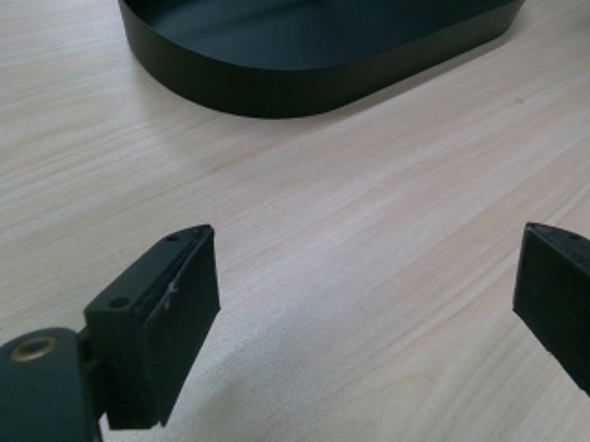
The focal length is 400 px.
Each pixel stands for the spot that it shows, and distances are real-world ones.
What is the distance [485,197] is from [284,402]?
0.134 metres

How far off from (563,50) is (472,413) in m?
0.270

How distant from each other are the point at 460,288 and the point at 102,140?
0.167 m

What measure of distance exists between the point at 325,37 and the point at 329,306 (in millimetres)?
170

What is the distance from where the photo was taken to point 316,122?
204 millimetres

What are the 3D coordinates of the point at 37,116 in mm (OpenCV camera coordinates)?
(-113, -46, 186)

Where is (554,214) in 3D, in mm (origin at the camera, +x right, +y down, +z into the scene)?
(130, -3, 189)

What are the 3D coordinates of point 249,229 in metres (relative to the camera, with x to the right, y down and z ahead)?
(-0.018, 0.003, 0.168)

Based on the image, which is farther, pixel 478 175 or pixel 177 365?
pixel 478 175

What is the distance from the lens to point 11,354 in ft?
0.214

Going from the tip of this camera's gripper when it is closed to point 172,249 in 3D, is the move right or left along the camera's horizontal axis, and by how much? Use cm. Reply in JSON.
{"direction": "left", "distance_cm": 4.5}

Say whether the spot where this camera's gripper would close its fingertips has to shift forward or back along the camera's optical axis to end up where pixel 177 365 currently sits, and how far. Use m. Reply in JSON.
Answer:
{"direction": "back", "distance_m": 0.033}

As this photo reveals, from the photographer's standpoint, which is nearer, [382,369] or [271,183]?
[382,369]

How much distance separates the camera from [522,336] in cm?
15.3

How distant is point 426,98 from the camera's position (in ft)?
0.737

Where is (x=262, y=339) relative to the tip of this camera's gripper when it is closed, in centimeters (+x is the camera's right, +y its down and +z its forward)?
(-3.0, 3.5, 3.2)

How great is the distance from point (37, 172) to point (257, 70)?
0.099m

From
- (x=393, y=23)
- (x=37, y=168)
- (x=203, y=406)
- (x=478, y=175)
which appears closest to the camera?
(x=203, y=406)

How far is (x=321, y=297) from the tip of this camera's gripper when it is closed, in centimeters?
4.9

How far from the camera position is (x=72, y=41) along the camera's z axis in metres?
0.213

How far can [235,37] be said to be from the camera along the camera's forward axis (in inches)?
9.09

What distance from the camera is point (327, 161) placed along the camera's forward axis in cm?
19.1

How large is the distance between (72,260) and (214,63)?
9.8cm

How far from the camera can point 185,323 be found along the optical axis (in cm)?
8.2

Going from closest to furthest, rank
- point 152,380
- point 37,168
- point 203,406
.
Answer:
point 152,380 < point 203,406 < point 37,168

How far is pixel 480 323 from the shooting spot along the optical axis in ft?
0.508
